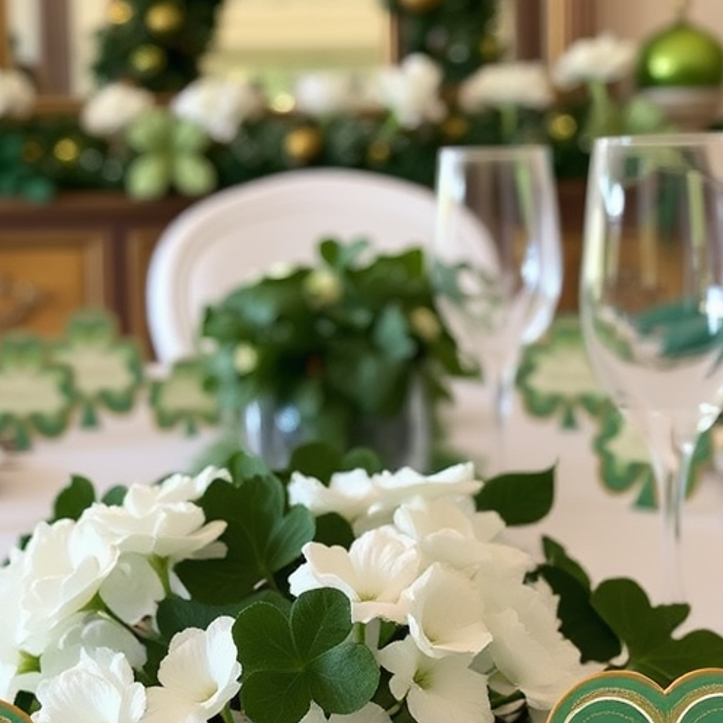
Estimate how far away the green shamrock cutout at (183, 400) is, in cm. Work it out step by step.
Opposite edges: (188, 357), (188, 435)
Physical size ≈ 7.0 cm
Size in pixels = 435 - 357 = 78 px
Focal length ≈ 1910 px
Depth = focal length · physical size / size in pixels = 1910 · 7.0 / 78 = 171.4 cm
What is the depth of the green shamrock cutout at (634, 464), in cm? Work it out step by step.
Opposite edges: (593, 436), (705, 468)
Physical size ≈ 8.7 cm
Size in pixels = √((705 - 593)² + (468 - 436)²) = 116 px
Depth = focal length · physical size / size in pixels = 1910 · 8.7 / 116 = 143.2 cm
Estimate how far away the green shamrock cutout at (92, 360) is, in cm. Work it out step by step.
Opposite edges: (82, 308), (119, 414)
Physical size ≈ 10.9 cm
Size in pixels = √((119 - 82)² + (414 - 308)²) = 112 px
Depth = focal length · physical size / size in pixels = 1910 · 10.9 / 112 = 185.9 cm
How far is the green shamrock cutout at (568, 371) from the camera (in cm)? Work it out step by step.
Opposite edges: (557, 316), (598, 427)
Physical size ≈ 11.3 cm
Size in pixels = √((598 - 557)² + (427 - 316)²) = 118 px
Depth = focal length · physical size / size in pixels = 1910 · 11.3 / 118 = 182.9 cm
